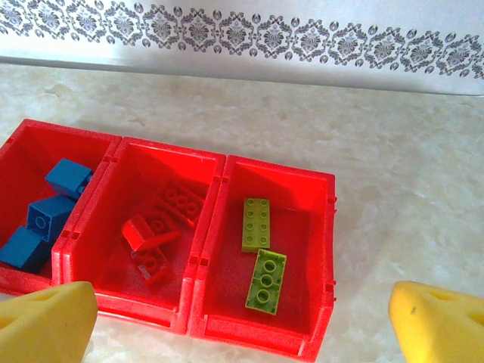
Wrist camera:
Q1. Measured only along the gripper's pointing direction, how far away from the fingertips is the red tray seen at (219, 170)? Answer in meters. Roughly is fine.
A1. 0.22 m

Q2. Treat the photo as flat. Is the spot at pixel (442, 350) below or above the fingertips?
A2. below

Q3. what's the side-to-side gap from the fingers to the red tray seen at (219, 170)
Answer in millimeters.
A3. 24 mm left

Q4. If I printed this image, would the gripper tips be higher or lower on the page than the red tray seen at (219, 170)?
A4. lower

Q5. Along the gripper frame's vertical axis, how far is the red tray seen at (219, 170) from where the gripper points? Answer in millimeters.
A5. 53 mm down

